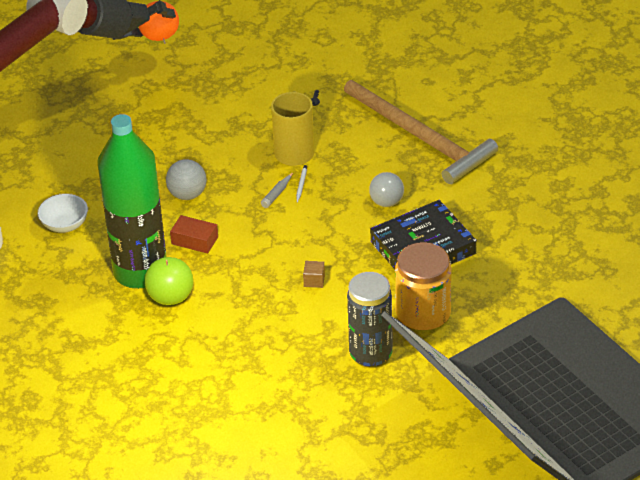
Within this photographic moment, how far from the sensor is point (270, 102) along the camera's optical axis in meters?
3.610

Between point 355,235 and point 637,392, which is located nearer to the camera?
point 637,392

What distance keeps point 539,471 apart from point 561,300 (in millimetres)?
338

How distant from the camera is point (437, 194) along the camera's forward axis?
3424 millimetres

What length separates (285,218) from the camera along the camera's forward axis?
3.395 meters

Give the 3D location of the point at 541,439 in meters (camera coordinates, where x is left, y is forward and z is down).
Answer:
(-0.322, 3.017, 0.290)

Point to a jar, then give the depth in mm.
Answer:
[423,286], 3131 mm

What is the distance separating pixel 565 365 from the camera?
3.122m

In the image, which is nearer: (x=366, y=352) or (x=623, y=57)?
(x=366, y=352)

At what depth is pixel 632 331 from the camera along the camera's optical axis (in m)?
3.184

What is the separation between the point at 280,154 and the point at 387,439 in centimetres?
64.1

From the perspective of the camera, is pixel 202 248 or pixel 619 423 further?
pixel 202 248

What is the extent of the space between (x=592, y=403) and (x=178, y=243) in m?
0.732

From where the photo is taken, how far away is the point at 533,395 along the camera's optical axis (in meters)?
3.080

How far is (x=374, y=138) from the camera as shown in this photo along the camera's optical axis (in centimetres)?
353.2

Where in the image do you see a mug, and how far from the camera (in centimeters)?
(293, 128), 343.2 centimeters

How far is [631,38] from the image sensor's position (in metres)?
3.706

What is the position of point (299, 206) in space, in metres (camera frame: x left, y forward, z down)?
(0.034, 3.415, -0.055)

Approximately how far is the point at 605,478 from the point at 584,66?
37.34 inches
